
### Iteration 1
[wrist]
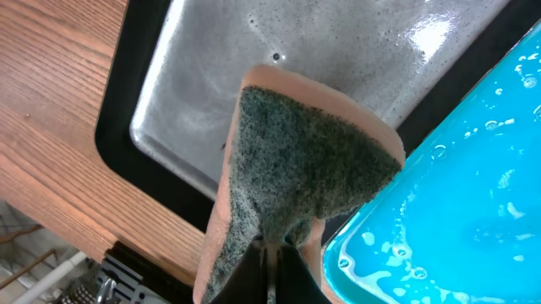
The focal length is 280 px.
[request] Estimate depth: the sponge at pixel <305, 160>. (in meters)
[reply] roughly 0.099 meters

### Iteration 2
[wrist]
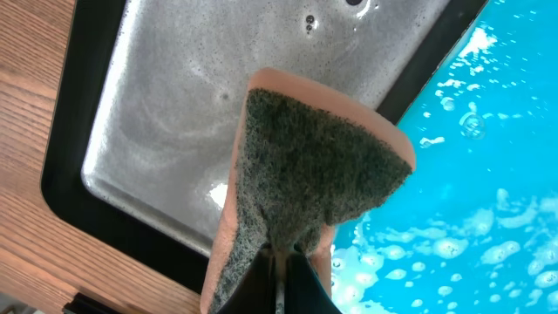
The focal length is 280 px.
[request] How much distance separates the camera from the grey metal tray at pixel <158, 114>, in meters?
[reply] roughly 0.212 meters
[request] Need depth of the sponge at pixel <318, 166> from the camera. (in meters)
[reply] roughly 0.094 meters
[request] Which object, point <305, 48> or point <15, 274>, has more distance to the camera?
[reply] point <15, 274>

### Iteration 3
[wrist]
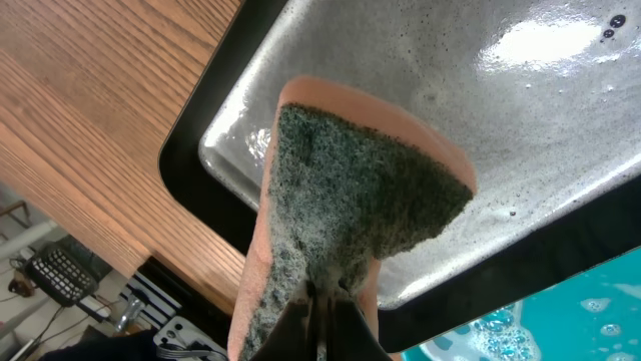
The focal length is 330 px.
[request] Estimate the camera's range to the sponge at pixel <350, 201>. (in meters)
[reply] roughly 0.086 meters
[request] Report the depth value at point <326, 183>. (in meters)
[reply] roughly 0.086 meters

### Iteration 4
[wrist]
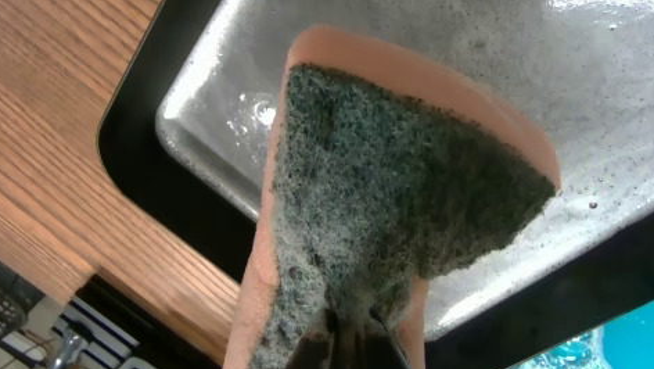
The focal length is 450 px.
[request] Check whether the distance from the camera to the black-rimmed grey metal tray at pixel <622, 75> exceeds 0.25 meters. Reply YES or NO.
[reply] NO
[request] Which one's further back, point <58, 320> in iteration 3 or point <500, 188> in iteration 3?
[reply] point <58, 320> in iteration 3
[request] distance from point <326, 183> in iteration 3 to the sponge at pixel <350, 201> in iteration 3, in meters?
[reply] roughly 0.008 meters
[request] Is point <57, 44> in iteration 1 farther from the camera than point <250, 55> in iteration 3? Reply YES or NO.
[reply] YES
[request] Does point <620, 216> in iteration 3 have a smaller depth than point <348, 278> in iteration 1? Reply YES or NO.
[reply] YES
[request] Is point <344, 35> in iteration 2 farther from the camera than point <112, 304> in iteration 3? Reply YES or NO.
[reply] NO
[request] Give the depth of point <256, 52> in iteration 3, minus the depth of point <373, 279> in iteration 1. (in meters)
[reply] -0.062 meters
